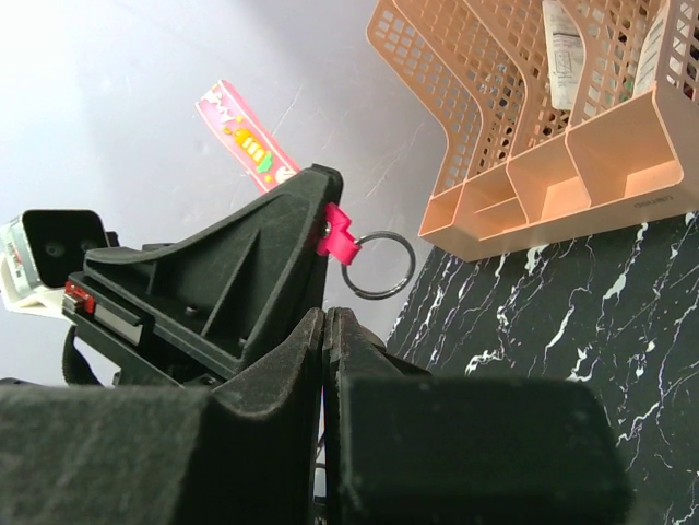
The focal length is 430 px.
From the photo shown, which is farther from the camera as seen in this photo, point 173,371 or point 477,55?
point 477,55

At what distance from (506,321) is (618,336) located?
146mm

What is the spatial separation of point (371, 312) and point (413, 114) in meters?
0.35

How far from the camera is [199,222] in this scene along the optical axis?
685 mm

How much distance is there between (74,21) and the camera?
1.953 feet

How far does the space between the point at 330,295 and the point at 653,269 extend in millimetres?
496

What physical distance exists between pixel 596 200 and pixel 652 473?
23.5 centimetres

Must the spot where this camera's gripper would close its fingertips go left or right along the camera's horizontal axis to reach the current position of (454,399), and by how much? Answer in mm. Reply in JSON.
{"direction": "right", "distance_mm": 16}

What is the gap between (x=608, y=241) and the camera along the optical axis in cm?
42.2

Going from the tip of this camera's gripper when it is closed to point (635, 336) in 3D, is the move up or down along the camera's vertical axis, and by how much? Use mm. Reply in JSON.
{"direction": "down", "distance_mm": 42}

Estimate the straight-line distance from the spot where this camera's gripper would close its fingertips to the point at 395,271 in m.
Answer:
0.64

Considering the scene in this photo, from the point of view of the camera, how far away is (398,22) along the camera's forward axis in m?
0.63

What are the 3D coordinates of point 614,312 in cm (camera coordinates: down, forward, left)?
(4.1, 38.3, -23.8)

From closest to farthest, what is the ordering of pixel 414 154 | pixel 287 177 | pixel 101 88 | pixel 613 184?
pixel 287 177, pixel 613 184, pixel 101 88, pixel 414 154

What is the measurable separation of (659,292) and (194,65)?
659 millimetres

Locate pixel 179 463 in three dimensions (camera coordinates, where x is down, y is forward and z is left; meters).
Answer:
(0.014, 0.030, 0.012)

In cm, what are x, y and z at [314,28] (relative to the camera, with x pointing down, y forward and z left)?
(-37.6, 67.7, 5.8)

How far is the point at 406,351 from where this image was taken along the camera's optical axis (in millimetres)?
684

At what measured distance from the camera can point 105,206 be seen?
2.119 ft

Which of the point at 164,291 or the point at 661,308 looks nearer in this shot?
the point at 164,291

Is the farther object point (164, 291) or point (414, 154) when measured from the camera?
point (414, 154)

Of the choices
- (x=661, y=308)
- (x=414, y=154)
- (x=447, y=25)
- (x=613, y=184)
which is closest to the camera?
(x=661, y=308)

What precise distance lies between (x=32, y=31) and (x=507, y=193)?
67.3cm

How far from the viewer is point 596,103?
0.43 meters

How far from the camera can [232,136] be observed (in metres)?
0.18

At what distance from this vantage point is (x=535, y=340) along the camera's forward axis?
1.483ft

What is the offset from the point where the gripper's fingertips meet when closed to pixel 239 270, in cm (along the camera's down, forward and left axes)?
(-1.5, 2.3, 3.6)
